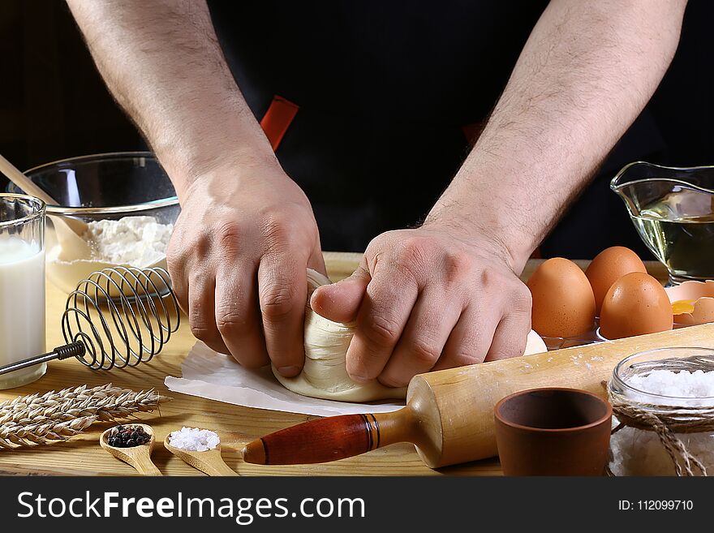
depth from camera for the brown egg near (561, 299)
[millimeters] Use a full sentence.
The range from the camera to the brown egg near (561, 299) is 938mm.

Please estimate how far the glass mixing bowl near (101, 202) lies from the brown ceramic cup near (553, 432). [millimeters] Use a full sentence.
The distance separating the glass mixing bowl near (101, 202) and the brown ceramic cup near (553, 432) is roughly 614mm.

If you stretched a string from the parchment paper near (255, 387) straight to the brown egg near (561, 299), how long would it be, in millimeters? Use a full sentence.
The vector from the parchment paper near (255, 387) to the brown egg near (561, 299) has a length of 235mm.

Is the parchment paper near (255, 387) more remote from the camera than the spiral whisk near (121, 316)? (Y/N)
N

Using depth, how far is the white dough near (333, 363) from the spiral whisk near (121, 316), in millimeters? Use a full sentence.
The direct distance between the white dough near (333, 363) and the spiral whisk near (121, 316) works out to 239mm.

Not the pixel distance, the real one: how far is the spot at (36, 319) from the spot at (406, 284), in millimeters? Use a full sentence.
A straight line from the spot at (36, 319) to the spot at (406, 284) would be 282mm long.

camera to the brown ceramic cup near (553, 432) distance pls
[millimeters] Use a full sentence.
Relative to the camera, the brown ceramic cup near (553, 432) sits at a depth of 683mm.

